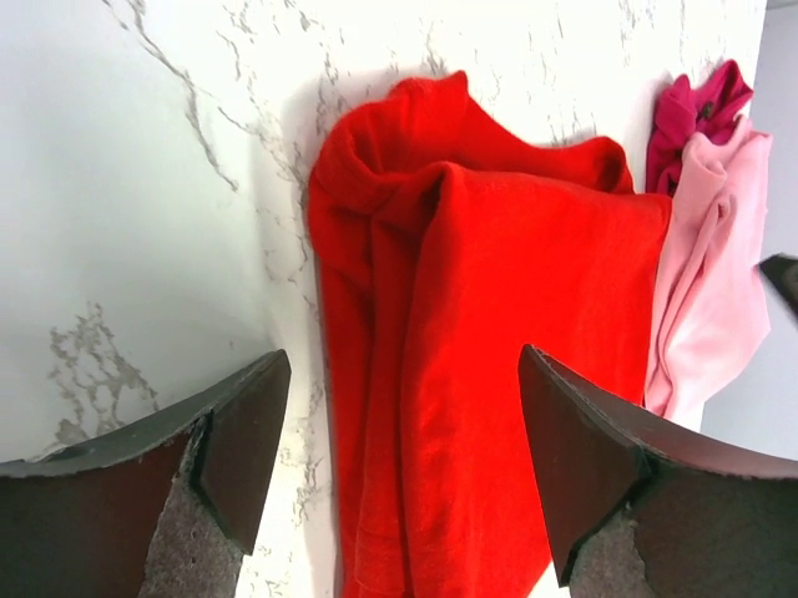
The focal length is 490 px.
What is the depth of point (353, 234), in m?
0.149
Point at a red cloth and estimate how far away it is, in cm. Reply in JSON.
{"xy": [469, 243], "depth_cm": 14.3}
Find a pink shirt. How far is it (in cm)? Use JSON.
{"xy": [711, 324], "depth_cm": 38.0}
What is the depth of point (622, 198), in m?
0.251
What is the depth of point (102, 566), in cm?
6.3
